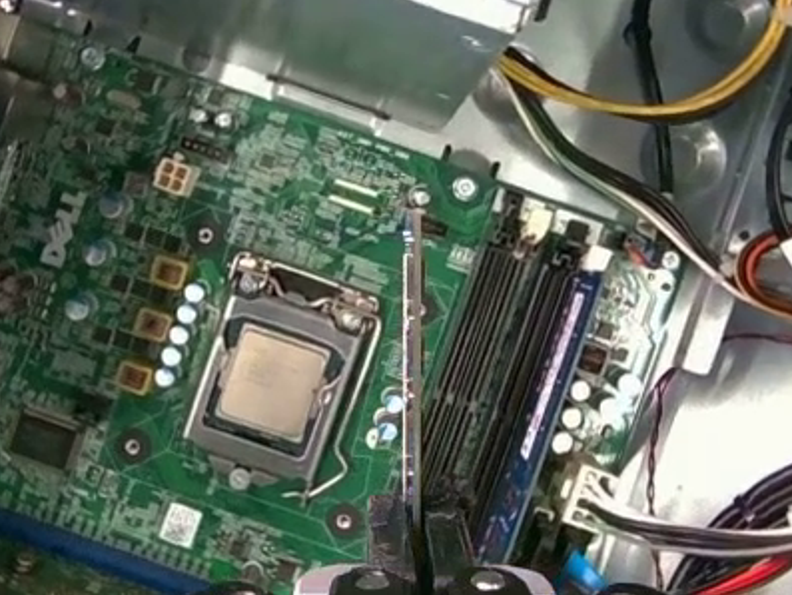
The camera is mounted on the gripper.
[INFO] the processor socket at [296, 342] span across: 5 centimetres.
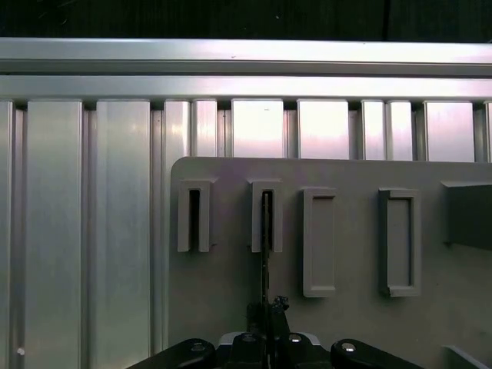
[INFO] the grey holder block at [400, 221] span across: 2 centimetres.
